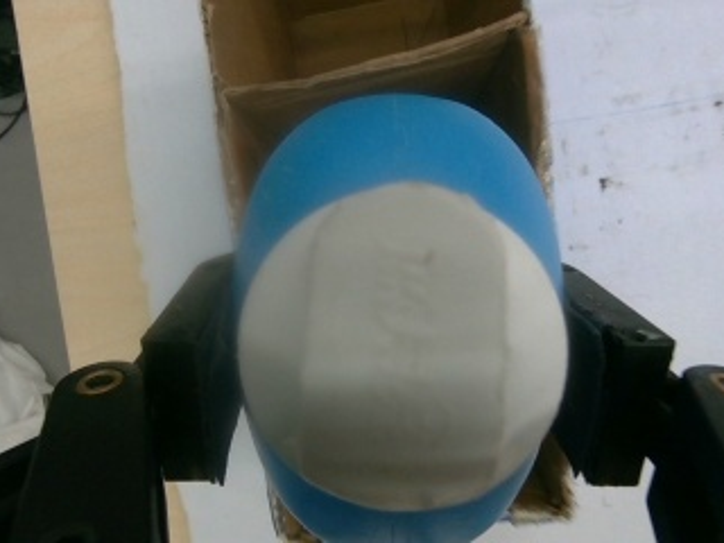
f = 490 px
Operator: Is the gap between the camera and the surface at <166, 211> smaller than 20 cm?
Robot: No.
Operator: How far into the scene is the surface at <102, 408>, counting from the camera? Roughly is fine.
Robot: ~6 cm.
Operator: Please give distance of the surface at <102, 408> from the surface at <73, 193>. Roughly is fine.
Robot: ~33 cm.
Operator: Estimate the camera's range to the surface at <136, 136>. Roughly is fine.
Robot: ~32 cm.
